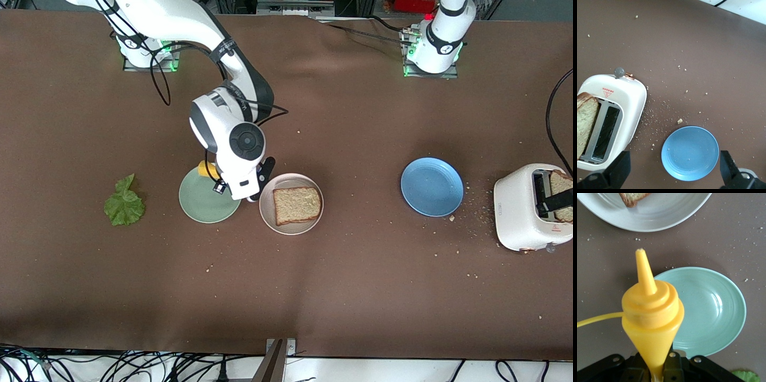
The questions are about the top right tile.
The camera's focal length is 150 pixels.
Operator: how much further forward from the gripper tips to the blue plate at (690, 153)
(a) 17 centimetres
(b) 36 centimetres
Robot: b
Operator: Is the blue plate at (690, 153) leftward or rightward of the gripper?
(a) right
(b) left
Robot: a
